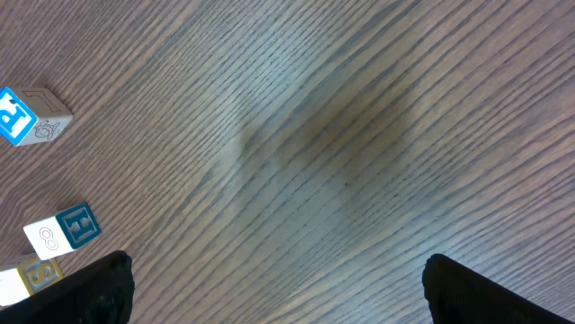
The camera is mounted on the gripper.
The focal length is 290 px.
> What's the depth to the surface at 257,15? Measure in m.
0.197 m
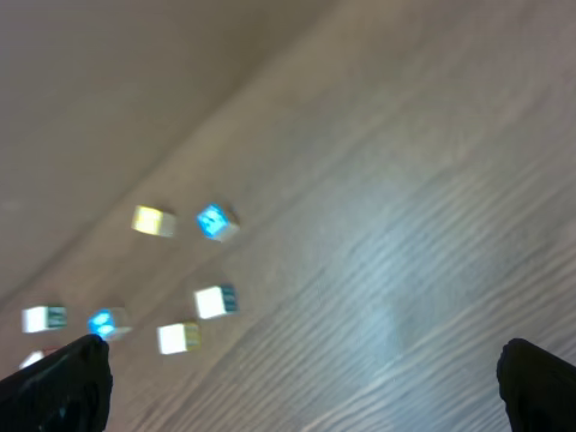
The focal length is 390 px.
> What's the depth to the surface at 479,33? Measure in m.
0.420 m
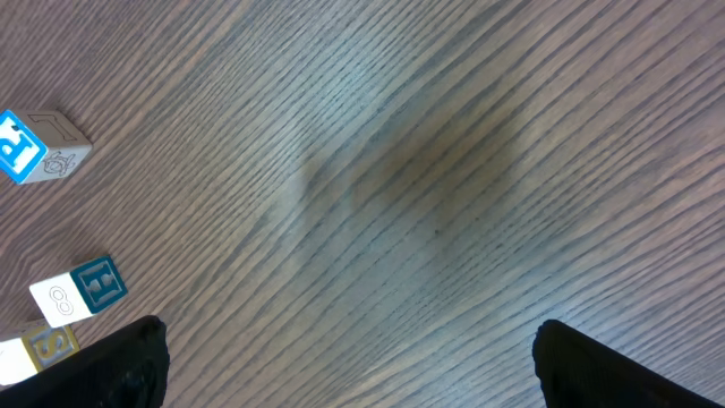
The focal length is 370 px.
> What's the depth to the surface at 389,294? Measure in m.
0.226 m
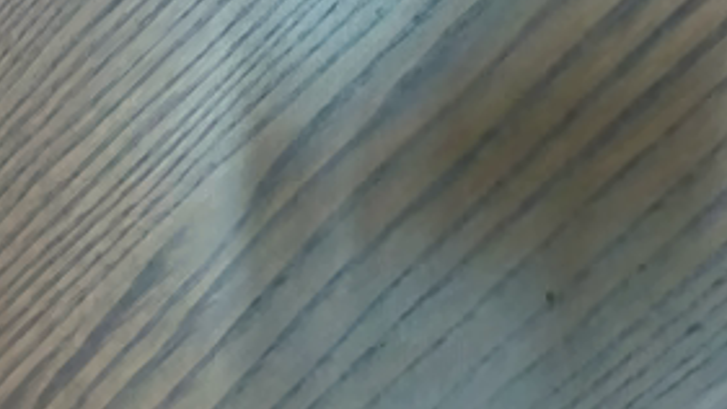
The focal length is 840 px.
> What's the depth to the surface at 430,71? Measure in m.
0.207 m
